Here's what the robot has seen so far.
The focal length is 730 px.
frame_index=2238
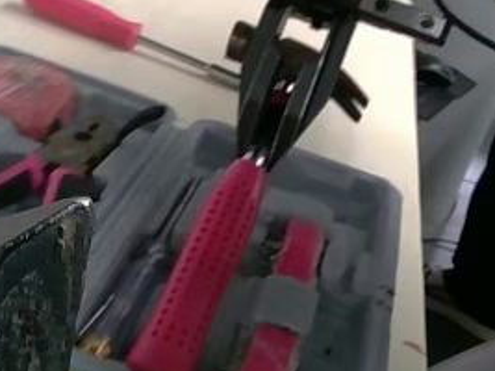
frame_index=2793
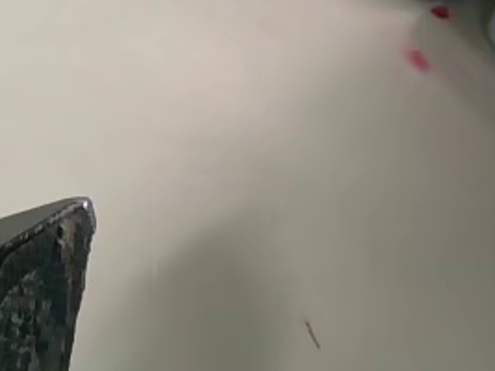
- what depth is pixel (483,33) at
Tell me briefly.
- About 9.7 inches.
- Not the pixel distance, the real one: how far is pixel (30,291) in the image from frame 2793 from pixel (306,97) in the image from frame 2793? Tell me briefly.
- Estimated: 5.5 inches.
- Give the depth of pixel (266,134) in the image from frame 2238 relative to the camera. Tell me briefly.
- It's about 12.9 inches away.
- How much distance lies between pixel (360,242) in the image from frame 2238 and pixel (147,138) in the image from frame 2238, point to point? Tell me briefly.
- Close to 4.4 inches.
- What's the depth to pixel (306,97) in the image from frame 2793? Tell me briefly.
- About 8.2 inches from the camera.
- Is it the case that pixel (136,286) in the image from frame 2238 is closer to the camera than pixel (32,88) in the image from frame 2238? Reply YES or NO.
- YES
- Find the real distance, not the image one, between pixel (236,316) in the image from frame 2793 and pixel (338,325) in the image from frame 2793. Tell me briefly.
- approx 0.9 inches
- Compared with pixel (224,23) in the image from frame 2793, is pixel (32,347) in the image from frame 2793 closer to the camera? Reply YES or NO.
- YES
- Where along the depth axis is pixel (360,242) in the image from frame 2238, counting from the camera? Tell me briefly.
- About 13.3 inches from the camera.
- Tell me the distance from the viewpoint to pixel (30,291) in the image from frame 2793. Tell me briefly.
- I'd say 3.1 inches.
